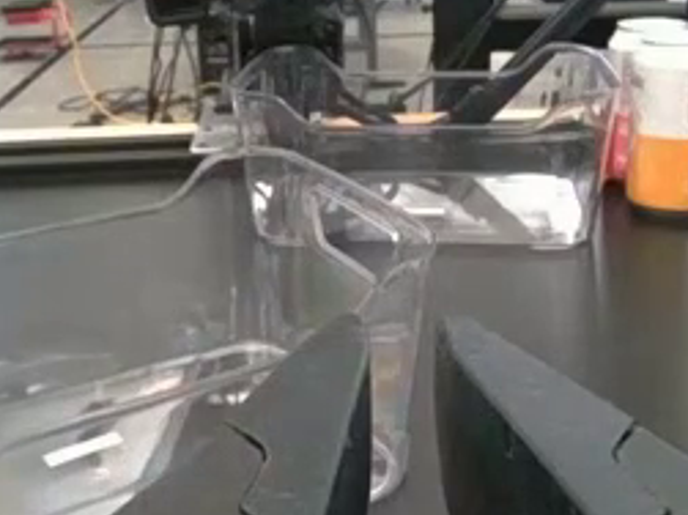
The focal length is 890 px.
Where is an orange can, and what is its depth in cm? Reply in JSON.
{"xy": [675, 80], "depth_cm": 59.6}
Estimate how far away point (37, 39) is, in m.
4.310
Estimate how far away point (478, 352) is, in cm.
9.3
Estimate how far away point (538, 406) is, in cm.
7.8
